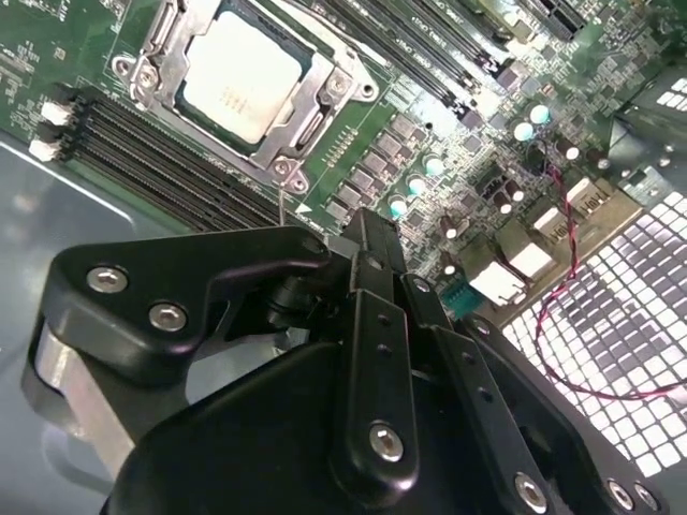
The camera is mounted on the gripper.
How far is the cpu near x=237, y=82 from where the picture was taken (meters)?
approx. 0.184 m
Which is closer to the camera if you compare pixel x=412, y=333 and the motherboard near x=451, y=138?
pixel x=412, y=333
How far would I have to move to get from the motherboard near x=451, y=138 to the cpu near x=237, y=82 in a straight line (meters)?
approx. 0.100 m
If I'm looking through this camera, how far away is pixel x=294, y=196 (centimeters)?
approx. 22.0 cm
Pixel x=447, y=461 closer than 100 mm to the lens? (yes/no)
yes
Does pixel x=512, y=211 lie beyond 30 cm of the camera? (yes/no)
no
